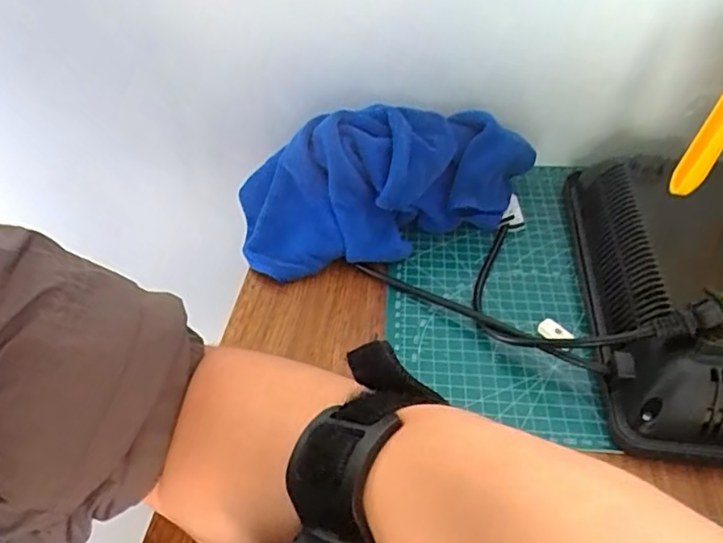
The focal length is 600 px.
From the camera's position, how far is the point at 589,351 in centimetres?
36.3

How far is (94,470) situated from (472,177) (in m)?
0.338

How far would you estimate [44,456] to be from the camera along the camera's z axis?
22.5 cm

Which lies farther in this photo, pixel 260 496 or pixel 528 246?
pixel 528 246

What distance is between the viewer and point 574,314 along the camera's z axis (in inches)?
16.99

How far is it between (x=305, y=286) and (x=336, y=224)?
53mm

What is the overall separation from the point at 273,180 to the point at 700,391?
339mm

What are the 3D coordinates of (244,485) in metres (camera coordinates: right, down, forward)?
(-0.042, 0.077, 0.216)

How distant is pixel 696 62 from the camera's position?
0.469m

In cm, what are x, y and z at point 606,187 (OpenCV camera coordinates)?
(20.2, -6.9, 49.1)

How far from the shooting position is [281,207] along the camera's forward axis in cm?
48.8

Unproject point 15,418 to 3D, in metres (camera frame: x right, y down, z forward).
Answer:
(-0.129, 0.054, 0.222)

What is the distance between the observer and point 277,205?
0.489 metres

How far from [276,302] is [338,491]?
0.278 m

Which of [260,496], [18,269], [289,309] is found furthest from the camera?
[289,309]

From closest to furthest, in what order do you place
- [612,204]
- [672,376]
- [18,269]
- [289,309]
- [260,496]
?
[260,496]
[18,269]
[672,376]
[289,309]
[612,204]

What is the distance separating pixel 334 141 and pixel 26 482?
0.302m

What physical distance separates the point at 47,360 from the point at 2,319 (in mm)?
22

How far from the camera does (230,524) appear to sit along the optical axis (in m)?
0.227

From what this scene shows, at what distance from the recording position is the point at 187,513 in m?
0.253

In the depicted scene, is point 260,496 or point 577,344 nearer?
point 260,496

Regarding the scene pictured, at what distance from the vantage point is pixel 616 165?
1.576 ft
